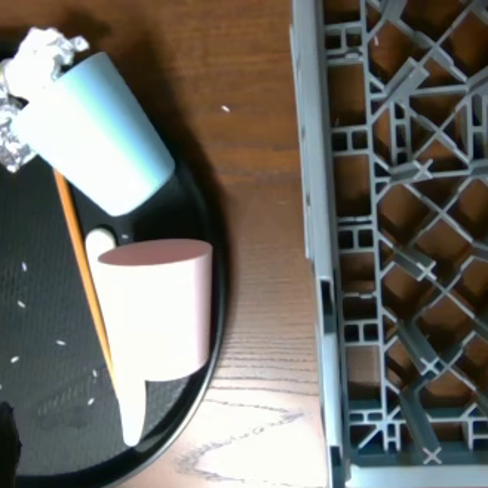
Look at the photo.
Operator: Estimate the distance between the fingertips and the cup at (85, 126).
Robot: About 25.6 centimetres.
